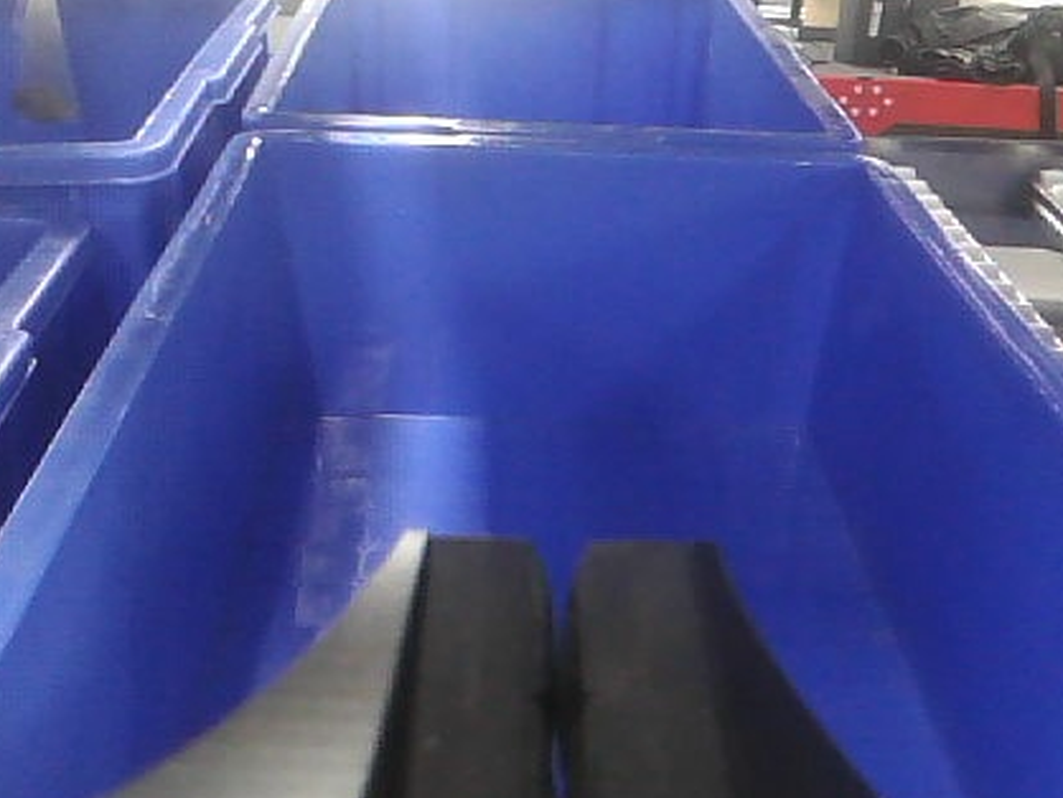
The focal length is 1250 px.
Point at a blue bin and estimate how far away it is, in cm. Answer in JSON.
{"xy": [395, 41], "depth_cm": 109.5}
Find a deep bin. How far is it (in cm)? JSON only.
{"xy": [555, 344], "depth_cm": 69.8}
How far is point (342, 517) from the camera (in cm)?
62.6
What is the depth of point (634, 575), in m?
0.117
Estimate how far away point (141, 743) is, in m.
0.411
